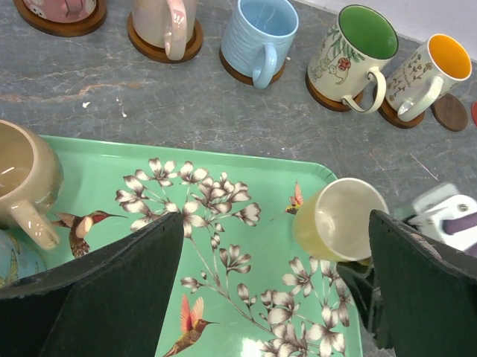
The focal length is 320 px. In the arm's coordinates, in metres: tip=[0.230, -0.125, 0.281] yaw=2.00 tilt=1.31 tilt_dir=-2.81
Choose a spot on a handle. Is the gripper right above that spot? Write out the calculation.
Handle: pixel (33, 222)
Where the gripper would land: (200, 281)
Offset right in the picture ≈ -0.158 m
Offset up in the picture ≈ 0.037 m
Picture right, in the arm's axes = (cos(yaw), sin(yaw)) = (cos(2.00), sin(2.00)) = (-0.416, 0.909)
Picture up, in the arm's axes = (-sin(yaw), cos(yaw)) = (-0.909, -0.416)
Move = offset right * picture right + offset up * picture up = -0.158 * (-0.416, 0.909) + 0.037 * (-0.909, -0.416) = (0.032, -0.159) m
New position = tip + move = (0.230, -0.125) + (0.032, -0.159) = (0.262, -0.284) m
Length of the move = sqrt(0.032^2 + (-0.159)^2) = 0.162 m
Lined up (within 0.02 m)? 0.162 >= 0.02, so no
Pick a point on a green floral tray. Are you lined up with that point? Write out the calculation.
Green floral tray: pixel (256, 288)
Where the gripper would land: (200, 281)
Offset right in the picture ≈ 0.069 m
Offset up in the picture ≈ -0.005 m
Picture right, in the arm's axes = (cos(yaw), sin(yaw)) = (cos(2.00), sin(2.00)) = (-0.416, 0.909)
Picture up, in the arm's axes = (-sin(yaw), cos(yaw)) = (-0.909, -0.416)
Move = offset right * picture right + offset up * picture up = 0.069 * (-0.416, 0.909) + (-0.005) * (-0.909, -0.416) = (-0.024, 0.065) m
New position = tip + move = (0.230, -0.125) + (-0.024, 0.065) = (0.206, -0.060) m
Length of the move = sqrt((-0.024)^2 + 0.065^2) = 0.069 m
Lined up (within 0.02 m)? 0.069 >= 0.02, so no
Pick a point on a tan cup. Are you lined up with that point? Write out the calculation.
Tan cup: pixel (9, 163)
Where the gripper would land: (200, 281)
Offset right in the picture ≈ -0.215 m
Offset up in the picture ≈ 0.113 m
Picture right, in the arm's axes = (cos(yaw), sin(yaw)) = (cos(2.00), sin(2.00)) = (-0.416, 0.909)
Picture up, in the arm's axes = (-sin(yaw), cos(yaw)) = (-0.909, -0.416)
Move = offset right * picture right + offset up * picture up = -0.215 * (-0.416, 0.909) + 0.113 * (-0.909, -0.416) = (-0.013, -0.242) m
New position = tip + move = (0.230, -0.125) + (-0.013, -0.242) = (0.217, -0.367) m
Length of the move = sqrt((-0.013)^2 + (-0.242)^2) = 0.242 m
Lined up (within 0.02 m)? 0.242 >= 0.02, so no
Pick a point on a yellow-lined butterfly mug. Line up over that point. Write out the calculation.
Yellow-lined butterfly mug: pixel (434, 70)
Where the gripper would land: (200, 281)
Offset right in the picture ≈ 0.303 m
Offset up in the picture ≈ 0.302 m
Picture right, in the arm's axes = (cos(yaw), sin(yaw)) = (cos(2.00), sin(2.00)) = (-0.416, 0.909)
Picture up, in the arm's axes = (-sin(yaw), cos(yaw)) = (-0.909, -0.416)
Move = offset right * picture right + offset up * picture up = 0.303 * (-0.416, 0.909) + 0.302 * (-0.909, -0.416) = (-0.401, 0.150) m
New position = tip + move = (0.230, -0.125) + (-0.401, 0.150) = (-0.171, 0.025) m
Length of the move = sqrt((-0.401)^2 + 0.150^2) = 0.428 m
Already lined up (within 0.02 m)? 0.428 >= 0.02, so no
